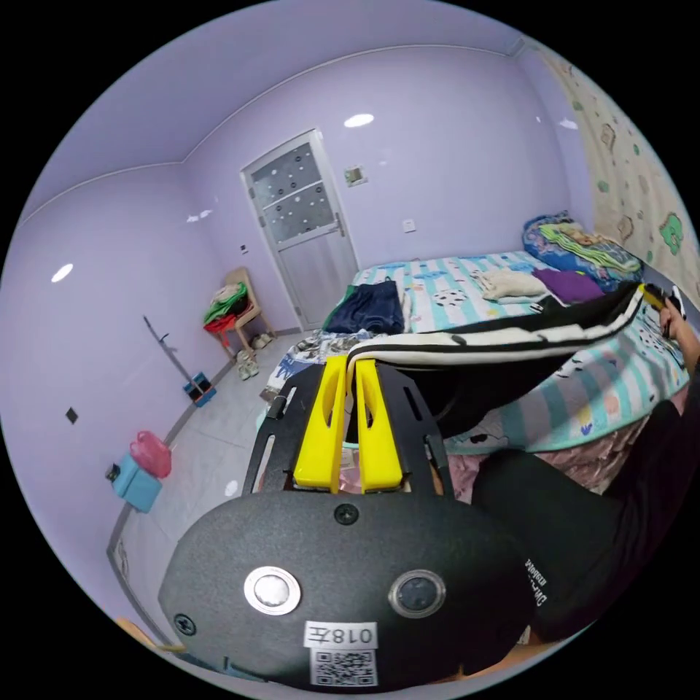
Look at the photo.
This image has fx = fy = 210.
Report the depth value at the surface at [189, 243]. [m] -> It's about 1.950 meters away.
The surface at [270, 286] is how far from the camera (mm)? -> Close to 2516 millimeters.
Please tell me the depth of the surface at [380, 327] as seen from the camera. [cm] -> The depth is 86.6 centimeters.
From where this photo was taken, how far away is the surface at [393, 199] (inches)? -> It's 62.8 inches away.
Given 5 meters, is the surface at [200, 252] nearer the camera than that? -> yes
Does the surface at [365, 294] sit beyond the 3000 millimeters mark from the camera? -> no
